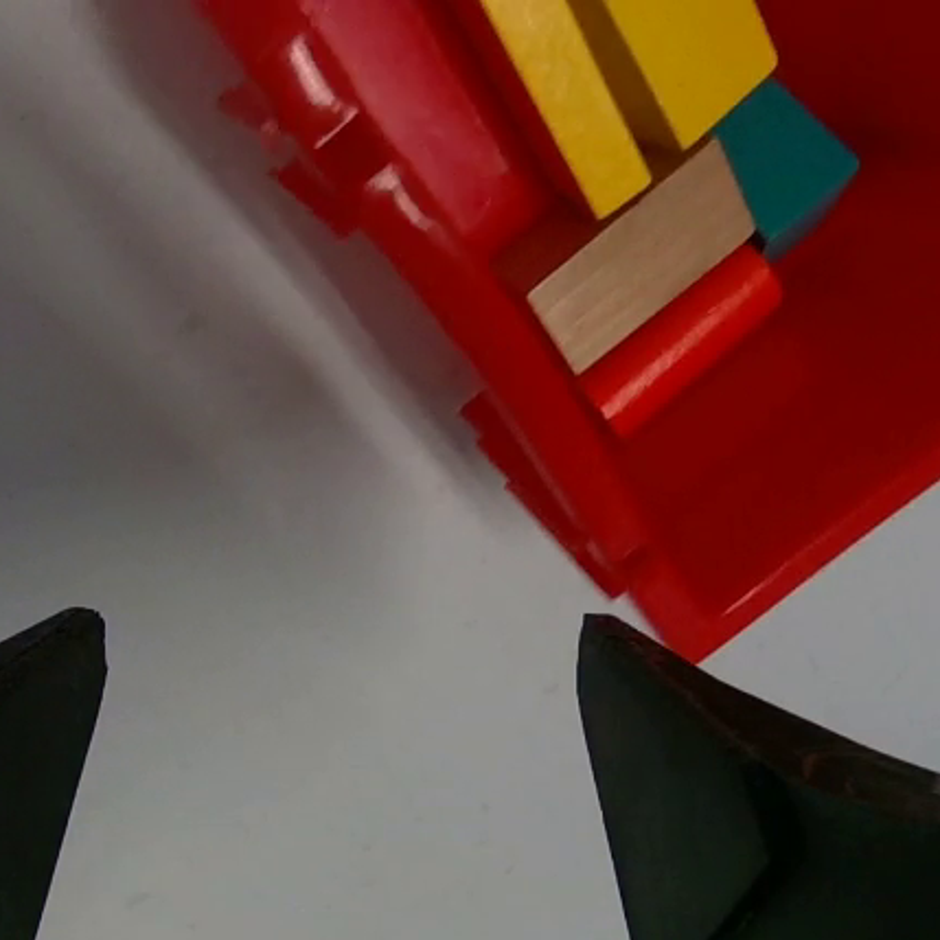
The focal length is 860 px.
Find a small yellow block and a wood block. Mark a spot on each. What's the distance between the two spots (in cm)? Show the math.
Small yellow block: pixel (542, 38), depth ~ 15.8 cm
Wood block: pixel (594, 279), depth ~ 18.7 cm
Difference in the image plane ~ 4.0 cm
Depth difference = 18.7 - 15.8 = 2.9 cm
Total distance = sqrt(difference in the image plane**2 + depth difference**2) = sqrt(4.0**2 + 2.9**2) = 4.9 cm
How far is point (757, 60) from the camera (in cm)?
17.3
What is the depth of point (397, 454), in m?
0.22
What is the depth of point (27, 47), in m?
0.16
